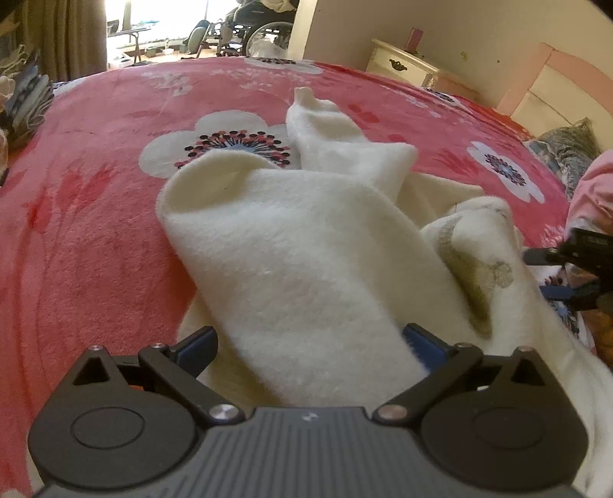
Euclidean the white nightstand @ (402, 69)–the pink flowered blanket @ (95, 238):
145.8cm
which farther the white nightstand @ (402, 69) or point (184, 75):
The white nightstand @ (402, 69)
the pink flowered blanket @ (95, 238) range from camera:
18.6cm
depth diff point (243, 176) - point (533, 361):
12.7cm
